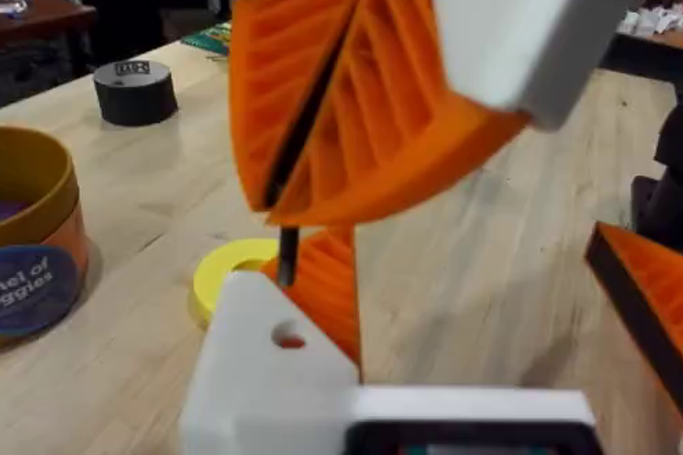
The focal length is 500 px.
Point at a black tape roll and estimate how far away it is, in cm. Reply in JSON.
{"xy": [136, 91], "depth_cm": 56.3}
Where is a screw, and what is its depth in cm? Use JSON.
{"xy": [286, 251], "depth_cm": 12.3}
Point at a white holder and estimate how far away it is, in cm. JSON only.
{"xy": [268, 364], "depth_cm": 9.9}
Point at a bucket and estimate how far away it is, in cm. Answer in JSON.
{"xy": [0, 239], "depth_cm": 27.8}
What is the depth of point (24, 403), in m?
0.296
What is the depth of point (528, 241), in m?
0.464
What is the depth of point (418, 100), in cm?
11.5
